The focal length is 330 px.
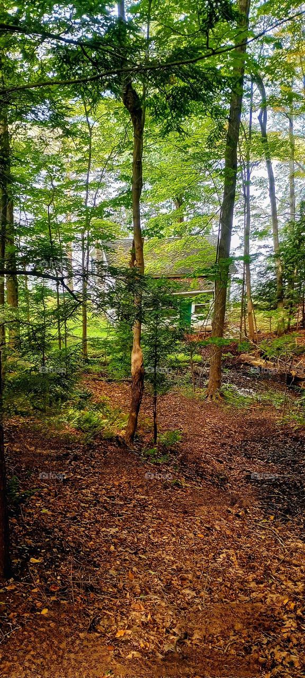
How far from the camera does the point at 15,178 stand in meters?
3.98

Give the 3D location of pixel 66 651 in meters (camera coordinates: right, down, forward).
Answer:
(-0.72, 2.61, 2.77)

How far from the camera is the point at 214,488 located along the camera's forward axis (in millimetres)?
5906

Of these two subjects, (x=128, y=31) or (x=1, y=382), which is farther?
(x=128, y=31)

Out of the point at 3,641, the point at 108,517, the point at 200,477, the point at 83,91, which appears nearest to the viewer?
the point at 3,641

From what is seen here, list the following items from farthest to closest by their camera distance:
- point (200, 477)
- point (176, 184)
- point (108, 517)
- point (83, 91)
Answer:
1. point (176, 184)
2. point (200, 477)
3. point (108, 517)
4. point (83, 91)

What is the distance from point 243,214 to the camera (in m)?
14.5

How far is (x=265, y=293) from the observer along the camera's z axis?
12.8 metres

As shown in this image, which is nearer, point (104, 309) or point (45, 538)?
point (104, 309)

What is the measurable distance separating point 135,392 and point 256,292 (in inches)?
341

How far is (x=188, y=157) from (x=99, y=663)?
9.46 meters

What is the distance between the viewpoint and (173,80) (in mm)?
3527

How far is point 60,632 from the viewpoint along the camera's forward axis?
294 centimetres

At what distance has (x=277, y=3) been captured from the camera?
14.9ft

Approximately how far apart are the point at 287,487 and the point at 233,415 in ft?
10.3

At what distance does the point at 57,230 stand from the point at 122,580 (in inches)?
275

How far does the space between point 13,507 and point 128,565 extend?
5.44 ft

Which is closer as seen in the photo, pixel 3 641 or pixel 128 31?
pixel 3 641

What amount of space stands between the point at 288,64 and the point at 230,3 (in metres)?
3.85

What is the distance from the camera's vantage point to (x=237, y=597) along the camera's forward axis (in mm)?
3654

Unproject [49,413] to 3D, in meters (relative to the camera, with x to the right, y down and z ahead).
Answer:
(-1.18, 0.85, 3.79)

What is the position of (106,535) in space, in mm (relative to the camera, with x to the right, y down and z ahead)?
(-613, 2604, 4383)

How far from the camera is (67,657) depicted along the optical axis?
2.72 meters
